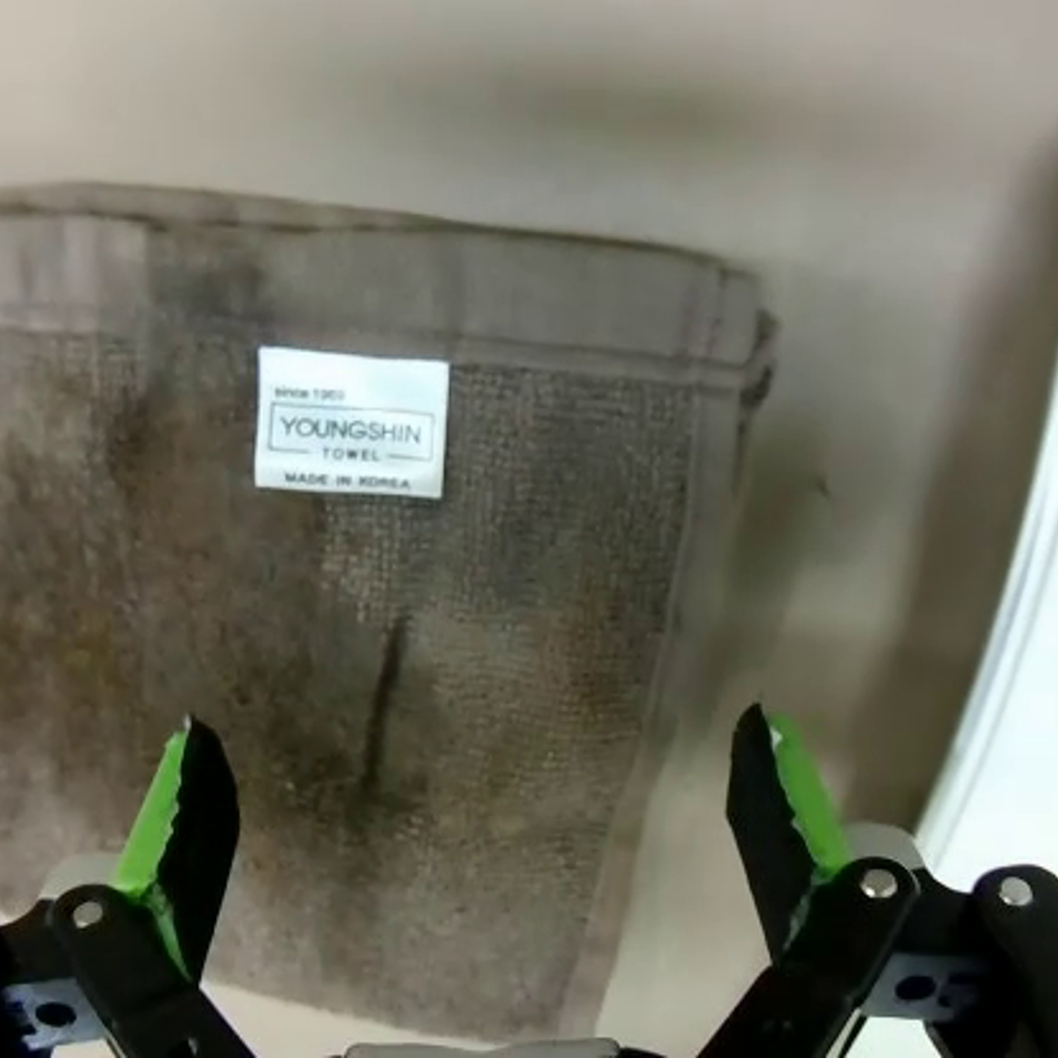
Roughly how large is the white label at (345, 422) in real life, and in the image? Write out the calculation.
Actual span ≈ 3.1 cm
Edge pixels: (257, 417), (445, 429)
Span in pixels = √((445 − 257)² + (429 − 417)²) = 188 px
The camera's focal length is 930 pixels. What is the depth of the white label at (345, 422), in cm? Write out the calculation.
Distance from the camera = focal length × actual span / span in pixels = 930 × 3.1 / 188 = 15.3 cm
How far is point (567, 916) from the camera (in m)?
0.17
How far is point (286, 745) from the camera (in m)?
0.17
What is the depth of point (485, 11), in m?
0.14
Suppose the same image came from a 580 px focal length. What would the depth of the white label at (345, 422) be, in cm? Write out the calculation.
Distance from the camera = focal length × actual span / span in pixels = 580 × 3.1 / 188 = 9.6 cm
